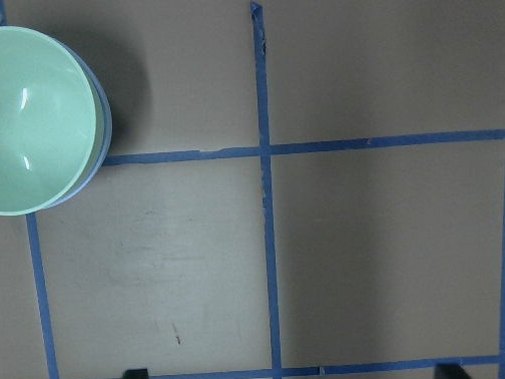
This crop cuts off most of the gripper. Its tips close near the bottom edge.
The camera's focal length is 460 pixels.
In this image, the green bowl near (16, 110) sits on the gripper's left.
The depth of the green bowl near (16, 110) is 43.5 cm.
The gripper's vertical error to the green bowl near (16, 110), expressed in its own frame, is 11.9 cm up.
